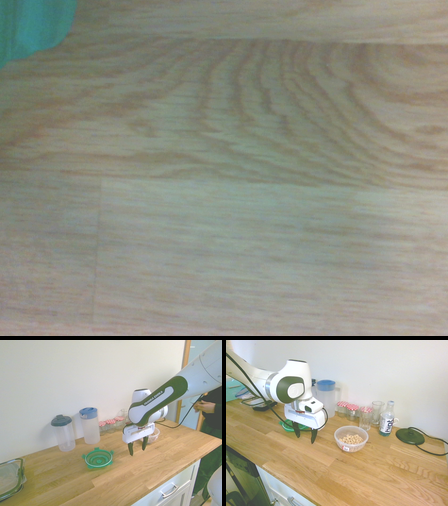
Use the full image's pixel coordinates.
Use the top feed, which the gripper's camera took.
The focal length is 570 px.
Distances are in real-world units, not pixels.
- Euclidean pixel (x=73, y=278)–pixel (x=259, y=273): 5.9 centimeters
- depth at pixel (x=42, y=77): 18.9 centimeters
- distance from pixel (x=217, y=237) to pixel (x=242, y=318): 2.7 centimeters
- estimated depth of pixel (x=73, y=278): 18.6 centimeters
- estimated depth of pixel (x=242, y=318): 18.1 centimeters
- direct distance pixel (x=440, y=156)–pixel (x=42, y=77): 13.0 centimeters
